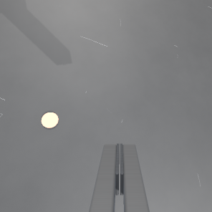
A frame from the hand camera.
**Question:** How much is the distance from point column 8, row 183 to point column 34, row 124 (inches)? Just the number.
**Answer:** 2.8

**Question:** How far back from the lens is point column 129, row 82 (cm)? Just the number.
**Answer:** 23.3

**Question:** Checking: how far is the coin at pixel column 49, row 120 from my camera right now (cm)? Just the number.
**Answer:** 20.9

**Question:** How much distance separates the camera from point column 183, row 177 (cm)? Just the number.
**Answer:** 20.3

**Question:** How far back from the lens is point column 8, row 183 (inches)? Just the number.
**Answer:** 7.5

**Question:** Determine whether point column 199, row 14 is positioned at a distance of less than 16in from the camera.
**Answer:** yes

